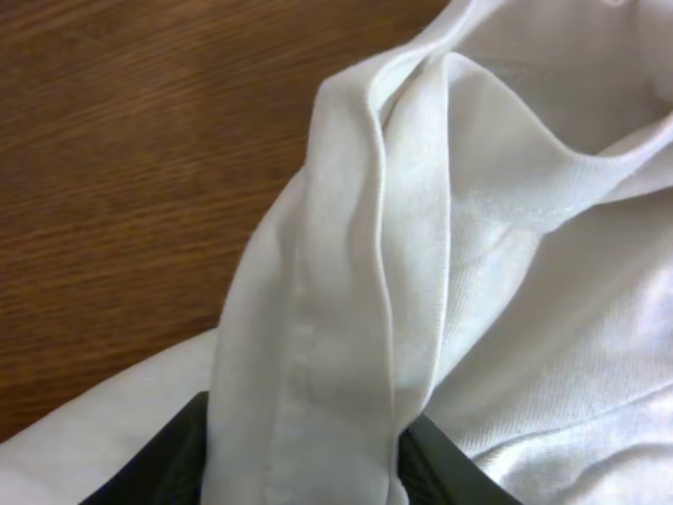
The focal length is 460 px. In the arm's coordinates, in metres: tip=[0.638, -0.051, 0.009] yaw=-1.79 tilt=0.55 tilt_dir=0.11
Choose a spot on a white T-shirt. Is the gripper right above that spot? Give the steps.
White T-shirt: pixel (492, 279)
Going straight down, the gripper lands at: (298, 414)
Offset right in the picture ≈ 0.041 m
Offset up in the picture ≈ 0.029 m
Picture right, in the arm's axes = (cos(yaw), sin(yaw)) = (cos(-1.79), sin(-1.79)) = (-0.217, -0.976)
Picture up, in the arm's axes = (-sin(yaw), cos(yaw)) = (0.976, -0.217)
Move = offset right × picture right + offset up × picture up = 0.041 × (-0.217, -0.976) + 0.029 × (0.976, -0.217) = (0.019, -0.046) m
New position = tip + move = (0.638, -0.051) + (0.019, -0.046) = (0.657, -0.097) m
Length of the move = √(0.019² + (-0.046)²) = 0.050 m
Lined up (within 0.02 m)? 0.050 ≥ 0.02, so no
